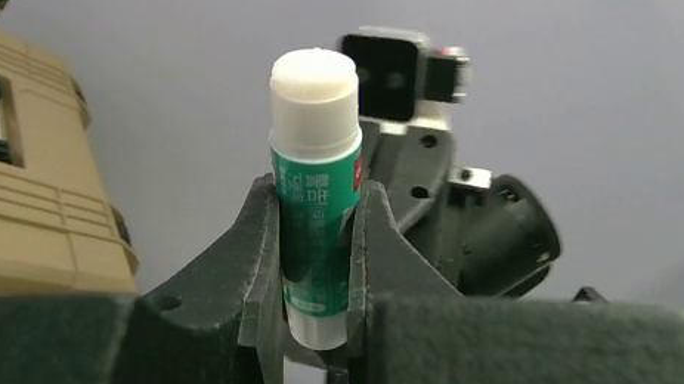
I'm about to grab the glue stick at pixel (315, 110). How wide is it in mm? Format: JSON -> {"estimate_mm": 17}
